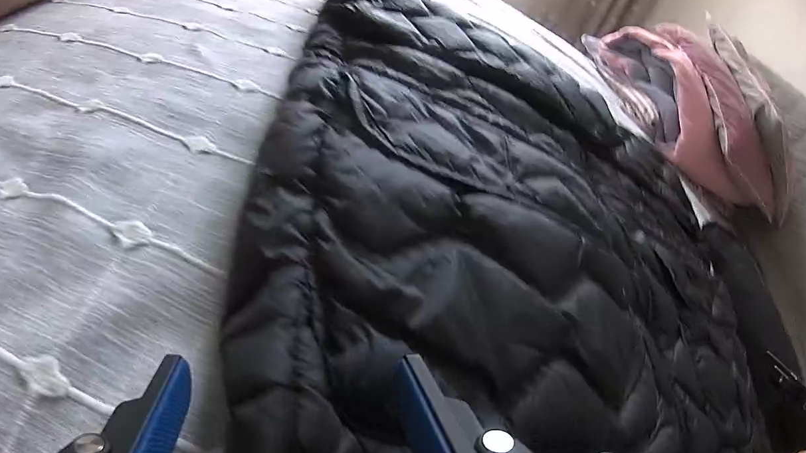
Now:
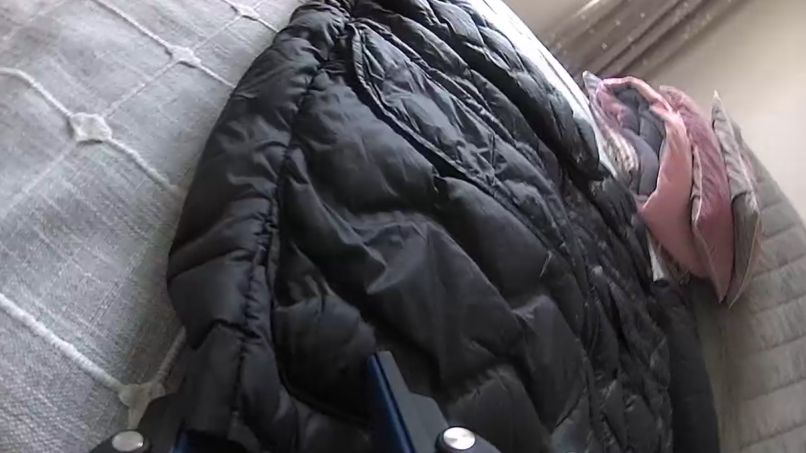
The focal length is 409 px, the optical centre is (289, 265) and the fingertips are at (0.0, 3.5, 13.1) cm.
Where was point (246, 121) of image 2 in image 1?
[269, 195]
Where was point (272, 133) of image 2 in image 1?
[295, 202]
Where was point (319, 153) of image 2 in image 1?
[341, 209]
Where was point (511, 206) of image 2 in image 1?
[536, 204]
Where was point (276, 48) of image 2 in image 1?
[281, 119]
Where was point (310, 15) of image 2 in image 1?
[305, 75]
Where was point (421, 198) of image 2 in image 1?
[445, 225]
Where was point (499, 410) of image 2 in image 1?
[559, 404]
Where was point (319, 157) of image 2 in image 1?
[341, 213]
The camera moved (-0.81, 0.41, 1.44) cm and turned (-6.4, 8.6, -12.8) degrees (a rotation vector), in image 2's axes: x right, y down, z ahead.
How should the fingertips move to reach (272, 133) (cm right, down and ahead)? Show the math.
Match in image 1: (295, 202)
Lens distortion: too large to triangulate
Depth by eye ≈ 15.3 cm
Right of the camera ≈ -0.7 cm
Down from the camera ≈ -5.1 cm
Offset = (right, down, depth) − fingertips = (-0.7, -5.1, 15.3) − (0.0, 3.5, 13.1) = (-0.7, -8.6, 2.2) cm
Between the fingers? no
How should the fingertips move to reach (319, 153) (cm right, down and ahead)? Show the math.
Match in image 1: (341, 209)
Lens distortion: small
Corrected for the turn = (341, 209) rotated by (6.4, -8.6, 12.8) degrees = (297, 169)
Disparity in x = 297 − 319 = -22 px
Pixels from centre = 297 − 289 = 8 px
Depth = (focal length × move right − pixels from centre × move ahead) / disparity = (409 × (-0.81) − 8 × 1.44) / (-22) = (-331.29 − 11.52) / (-22) = -342.81 / (-22) = 15.6 cm
Right of the camera ≈ 1.2 cm
Down from the camera ≈ -4.4 cm
Offset = (right, down, depth) − fingertips = (1.2, -4.4, 15.6) − (0.0, 3.5, 13.1) = (1.2, -7.9, 2.5) cm
Between the fingers? no
